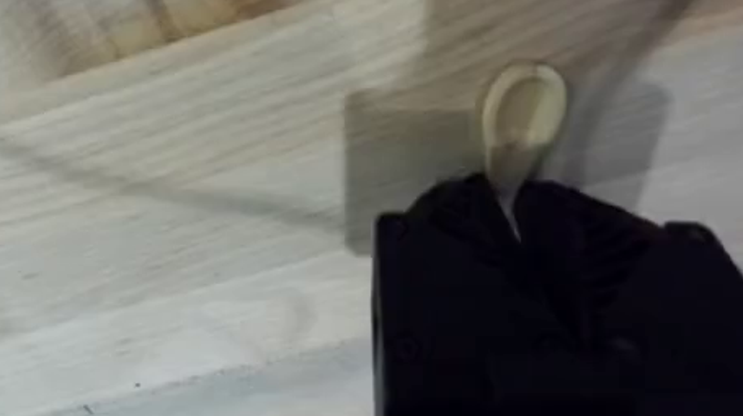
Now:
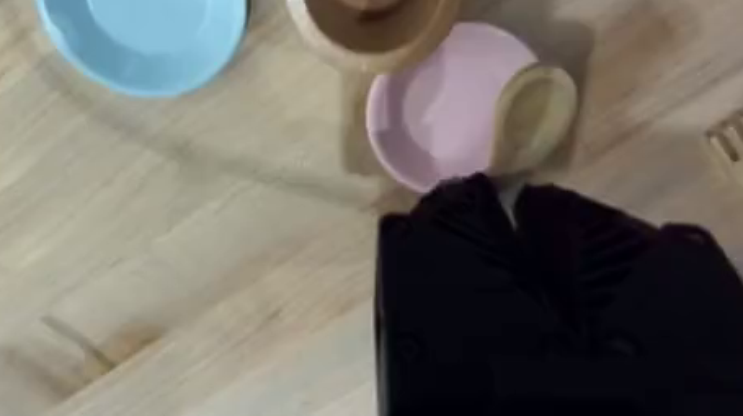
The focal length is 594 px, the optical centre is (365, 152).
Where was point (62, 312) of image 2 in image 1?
out of view
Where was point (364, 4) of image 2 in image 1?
out of view
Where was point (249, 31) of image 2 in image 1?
out of view
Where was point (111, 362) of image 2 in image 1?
[176, 28]
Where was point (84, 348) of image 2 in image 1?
out of view
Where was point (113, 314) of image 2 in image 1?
out of view
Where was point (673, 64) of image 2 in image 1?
out of view
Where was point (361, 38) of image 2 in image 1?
out of view
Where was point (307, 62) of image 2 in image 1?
out of view
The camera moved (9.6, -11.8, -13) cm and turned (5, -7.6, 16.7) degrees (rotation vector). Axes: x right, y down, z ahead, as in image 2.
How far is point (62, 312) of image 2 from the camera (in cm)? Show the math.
Match in image 1: out of view, so can't triangulate
Depth by eye ≈ 29.9 cm
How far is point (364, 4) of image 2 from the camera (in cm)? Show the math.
Match in image 1: out of view, so can't triangulate
Depth by eye ≈ 23.5 cm
